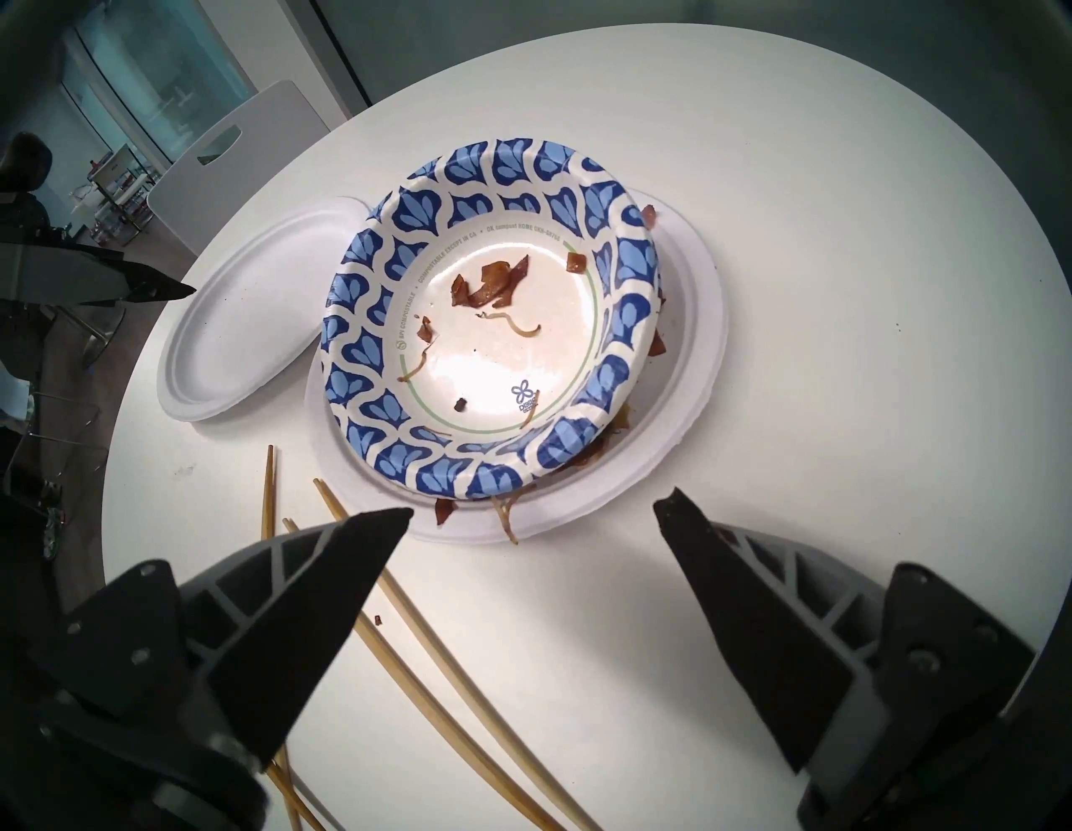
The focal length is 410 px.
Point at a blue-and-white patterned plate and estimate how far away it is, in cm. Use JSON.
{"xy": [493, 200], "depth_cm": 22.0}
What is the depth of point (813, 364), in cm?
19.2
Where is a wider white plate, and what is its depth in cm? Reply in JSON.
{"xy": [254, 313], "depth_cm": 35.9}
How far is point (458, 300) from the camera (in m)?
0.24
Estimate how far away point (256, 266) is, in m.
0.40
